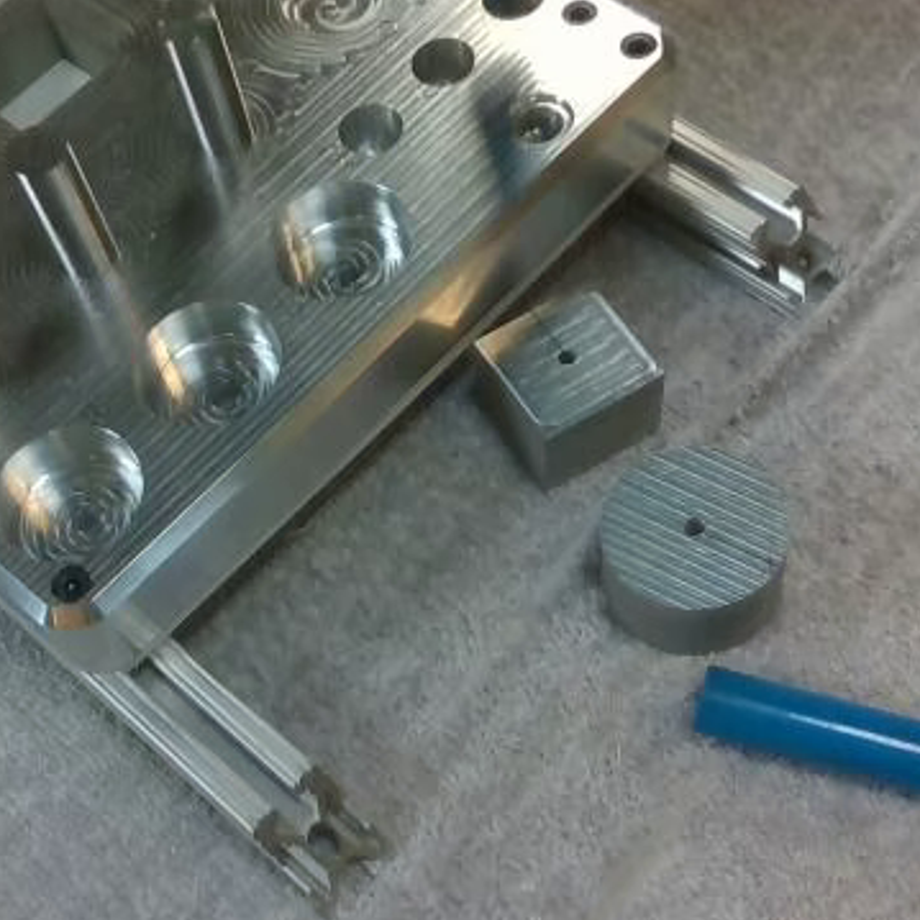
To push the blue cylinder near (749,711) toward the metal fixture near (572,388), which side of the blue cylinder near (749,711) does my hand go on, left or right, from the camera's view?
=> right
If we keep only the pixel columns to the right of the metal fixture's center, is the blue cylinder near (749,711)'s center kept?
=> yes
